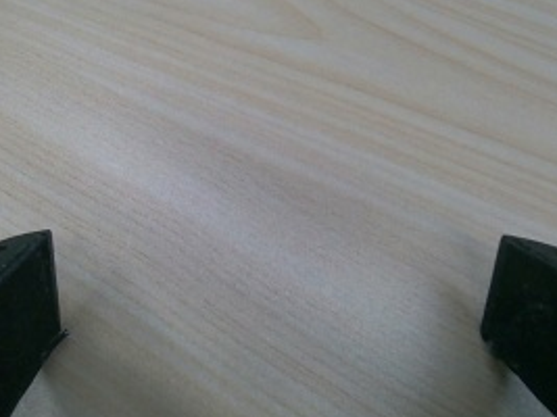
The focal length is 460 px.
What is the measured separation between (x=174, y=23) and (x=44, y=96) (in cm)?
4.6

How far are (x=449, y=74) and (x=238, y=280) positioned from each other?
89 mm

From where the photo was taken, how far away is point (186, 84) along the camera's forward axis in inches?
5.07

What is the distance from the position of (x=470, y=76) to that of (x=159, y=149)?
0.305 ft

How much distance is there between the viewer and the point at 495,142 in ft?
0.426

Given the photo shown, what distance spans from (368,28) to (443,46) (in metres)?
0.023

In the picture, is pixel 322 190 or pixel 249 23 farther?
pixel 249 23

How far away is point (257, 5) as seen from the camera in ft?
0.481

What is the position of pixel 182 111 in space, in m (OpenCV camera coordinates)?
(-0.027, -0.027, 0.124)

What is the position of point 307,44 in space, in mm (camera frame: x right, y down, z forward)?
(8, -50, 140)

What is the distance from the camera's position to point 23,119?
11.8 cm

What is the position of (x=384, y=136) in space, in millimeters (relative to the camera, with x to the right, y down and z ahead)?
(28, -19, 127)

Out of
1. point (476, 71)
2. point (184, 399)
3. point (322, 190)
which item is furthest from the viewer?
point (476, 71)

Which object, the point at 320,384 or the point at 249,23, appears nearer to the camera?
the point at 320,384

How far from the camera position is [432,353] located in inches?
4.01

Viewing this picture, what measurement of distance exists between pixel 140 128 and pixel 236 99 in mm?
28

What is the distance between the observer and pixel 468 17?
15.2cm

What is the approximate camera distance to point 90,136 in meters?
0.117

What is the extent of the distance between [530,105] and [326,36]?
6.1 centimetres

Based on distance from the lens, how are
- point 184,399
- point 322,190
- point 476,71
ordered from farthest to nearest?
point 476,71 > point 322,190 > point 184,399

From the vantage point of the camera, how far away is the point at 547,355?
0.075m

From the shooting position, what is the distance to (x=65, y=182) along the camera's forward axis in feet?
0.362

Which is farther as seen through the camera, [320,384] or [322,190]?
[322,190]
